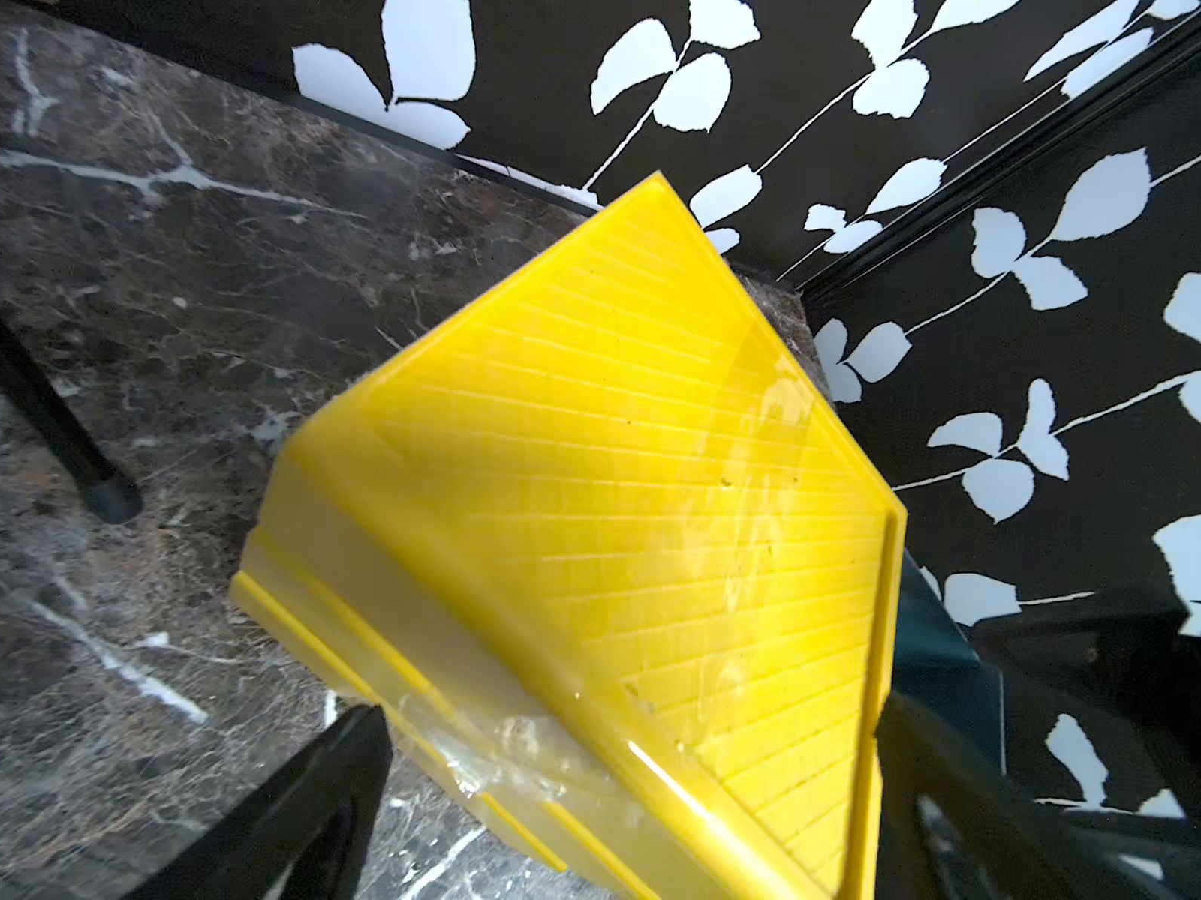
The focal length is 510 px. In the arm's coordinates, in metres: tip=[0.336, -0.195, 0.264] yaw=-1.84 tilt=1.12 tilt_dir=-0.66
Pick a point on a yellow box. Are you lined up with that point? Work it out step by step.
Yellow box: at (575, 545)
Where the gripper would land if it went straight down: (542, 725)
Error right in the picture ≈ 0.002 m
Error up in the picture ≈ 0.039 m
Picture right, in the arm's axes = (cos(yaw), sin(yaw)) = (cos(-1.84), sin(-1.84)) = (-0.266, -0.964)
Picture up, in the arm's axes = (-sin(yaw), cos(yaw)) = (0.964, -0.266)
Move = error right × picture right + error up × picture up = 0.002 × (-0.266, -0.964) + 0.039 × (0.964, -0.266) = (0.037, -0.012) m
Target = tip + move = (0.336, -0.195) + (0.037, -0.012) = (0.373, -0.207) m
Length of the move = √(0.037² + (-0.012)²) = 0.039 m
Lined up (within 0.02 m)? 0.039 ≥ 0.02, so no
